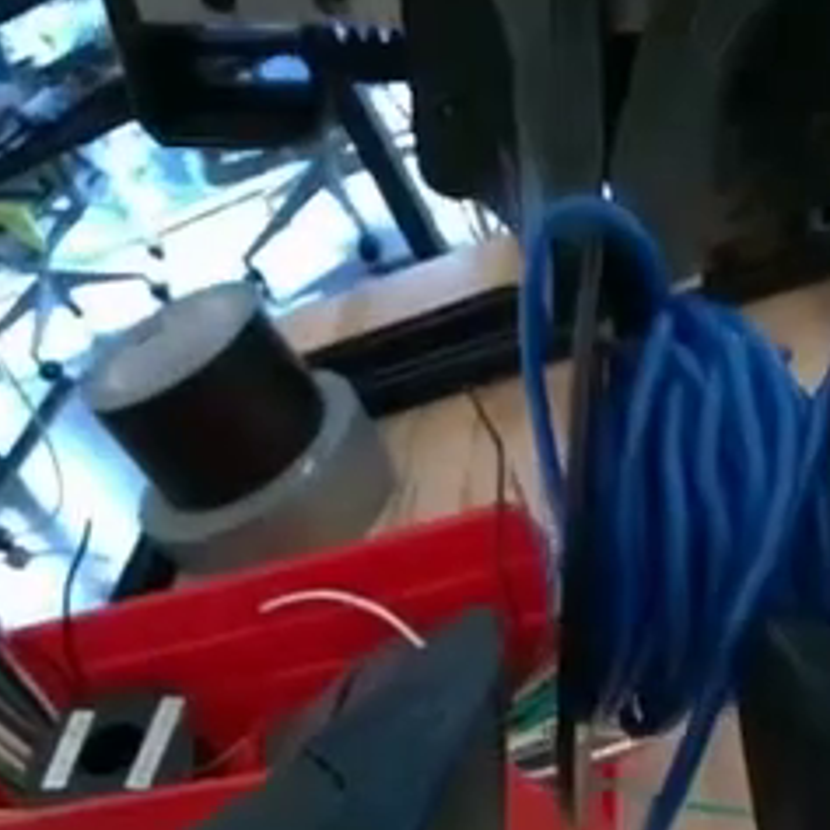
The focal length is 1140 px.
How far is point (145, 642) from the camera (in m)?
0.464
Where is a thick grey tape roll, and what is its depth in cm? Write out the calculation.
Pixel: (316, 509)
Opposite edges: (180, 566), (375, 429)
Size in pixels = √((375 − 180)² + (566 − 429)²) = 238 px
Physical size ≈ 12.6 cm
Distance = focal length × physical size / size in pixels = 1140 × 12.6 / 238 = 60.4 cm
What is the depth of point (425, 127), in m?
0.189
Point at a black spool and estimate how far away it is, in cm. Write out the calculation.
Pixel: (197, 386)
Opposite edges: (131, 453), (287, 346)
Size in pixels = √((287 − 131)² + (453 − 346)²) = 189 px
Physical size ≈ 9.6 cm
Distance = focal length × physical size / size in pixels = 1140 × 9.6 / 189 = 57.9 cm
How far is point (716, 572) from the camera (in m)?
0.119
